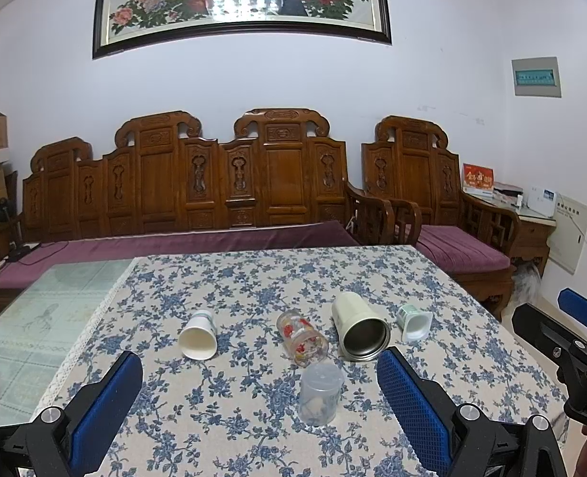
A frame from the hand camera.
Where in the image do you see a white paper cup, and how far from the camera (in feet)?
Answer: (199, 335), 1.5 ft
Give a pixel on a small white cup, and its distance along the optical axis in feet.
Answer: (415, 321), 1.8 ft
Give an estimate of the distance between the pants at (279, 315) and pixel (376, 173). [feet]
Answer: I can't spot any pants.
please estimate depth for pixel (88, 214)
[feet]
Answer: About 4.8 ft.
